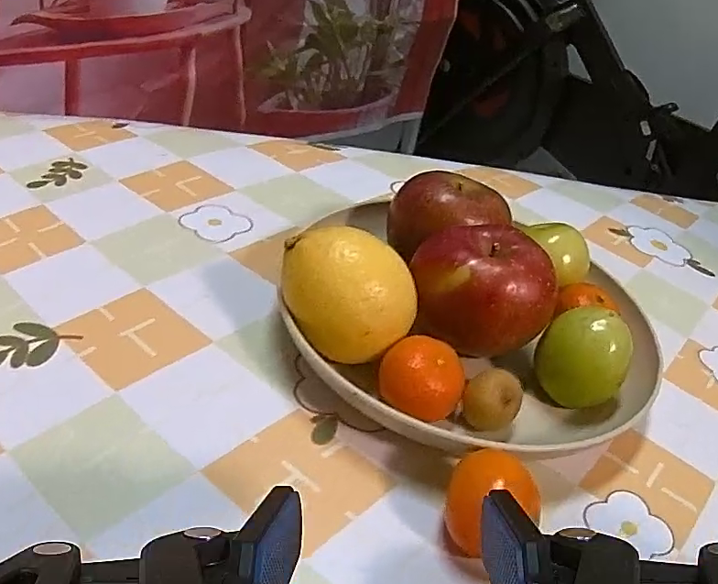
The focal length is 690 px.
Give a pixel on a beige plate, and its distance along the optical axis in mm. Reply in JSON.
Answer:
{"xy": [638, 406], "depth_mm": 297}

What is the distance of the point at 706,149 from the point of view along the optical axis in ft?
3.698

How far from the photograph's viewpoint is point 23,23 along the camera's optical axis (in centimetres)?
72.3

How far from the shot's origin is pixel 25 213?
374 millimetres

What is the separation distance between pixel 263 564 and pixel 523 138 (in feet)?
4.586

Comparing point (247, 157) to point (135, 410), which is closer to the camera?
point (135, 410)

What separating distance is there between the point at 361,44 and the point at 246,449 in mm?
1051

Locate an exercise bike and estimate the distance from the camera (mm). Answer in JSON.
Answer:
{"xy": [638, 88], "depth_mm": 1070}

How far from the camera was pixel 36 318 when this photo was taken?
30.4 centimetres

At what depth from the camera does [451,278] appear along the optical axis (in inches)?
11.62

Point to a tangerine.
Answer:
(472, 499)

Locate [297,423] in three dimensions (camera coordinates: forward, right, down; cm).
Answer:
(28.3, -2.6, 5.5)

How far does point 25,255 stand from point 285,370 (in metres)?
0.163

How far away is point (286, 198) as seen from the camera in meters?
0.439

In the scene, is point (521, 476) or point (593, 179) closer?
point (521, 476)

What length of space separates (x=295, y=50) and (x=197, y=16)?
0.217 metres

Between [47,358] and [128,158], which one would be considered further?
[128,158]

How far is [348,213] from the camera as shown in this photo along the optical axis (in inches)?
15.00

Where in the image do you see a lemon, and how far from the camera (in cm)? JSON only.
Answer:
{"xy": [349, 294], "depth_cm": 28.1}

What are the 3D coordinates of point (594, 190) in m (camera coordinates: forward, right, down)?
(0.553, 0.199, -0.088)

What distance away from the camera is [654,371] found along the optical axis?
31.4cm
